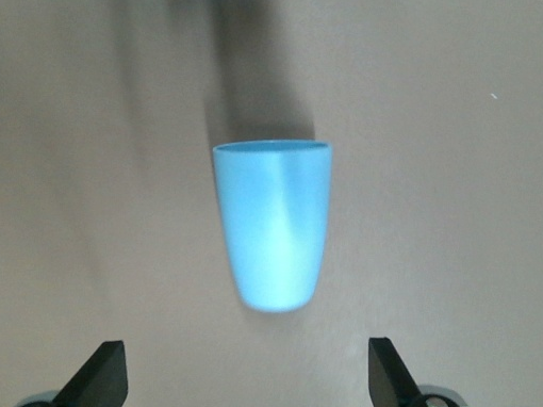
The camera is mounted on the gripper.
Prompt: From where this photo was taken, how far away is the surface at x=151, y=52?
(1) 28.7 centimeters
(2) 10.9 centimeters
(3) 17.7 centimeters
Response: (1) 28.7 centimeters

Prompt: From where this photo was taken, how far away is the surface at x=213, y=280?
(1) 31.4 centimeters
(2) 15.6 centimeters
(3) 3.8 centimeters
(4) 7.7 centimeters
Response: (1) 31.4 centimeters

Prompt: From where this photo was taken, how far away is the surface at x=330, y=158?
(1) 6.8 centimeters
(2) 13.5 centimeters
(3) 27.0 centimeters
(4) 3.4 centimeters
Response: (3) 27.0 centimeters

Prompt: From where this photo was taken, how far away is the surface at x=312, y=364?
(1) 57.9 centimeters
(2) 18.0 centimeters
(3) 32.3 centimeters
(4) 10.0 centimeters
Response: (3) 32.3 centimeters

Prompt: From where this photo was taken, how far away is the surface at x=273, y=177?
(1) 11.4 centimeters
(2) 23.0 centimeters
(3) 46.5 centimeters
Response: (2) 23.0 centimeters

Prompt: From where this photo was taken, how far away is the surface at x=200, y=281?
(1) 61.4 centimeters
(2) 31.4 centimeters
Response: (2) 31.4 centimeters

